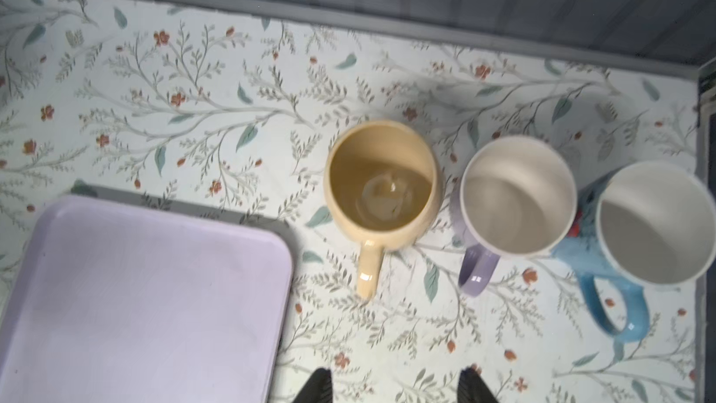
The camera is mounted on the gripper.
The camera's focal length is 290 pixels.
**which way from the jaws is the tan mug at x=383, y=190 in the image, right or left?**
left

**For reaching the handle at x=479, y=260, does the purple mug at x=514, y=196 go up or down in the picture?**
down

**What horizontal direction, left or right, takes the purple mug at x=514, y=196 to the tan mug at x=383, y=190 in this picture?**
left

**On the screen, to get to the tan mug at x=383, y=190, which vertical direction does the handle need to take?**
up

**Can you confirm whether the handle is to the right of the gripper? (yes/no)**
yes

**Does the gripper undershoot the handle with its fingertips when it advances 7 cm in its pointing direction? (yes/no)**
yes

**Will the fingertips go beyond the tan mug at x=383, y=190 if the gripper is pushed forward 30 cm? (yes/no)**
yes

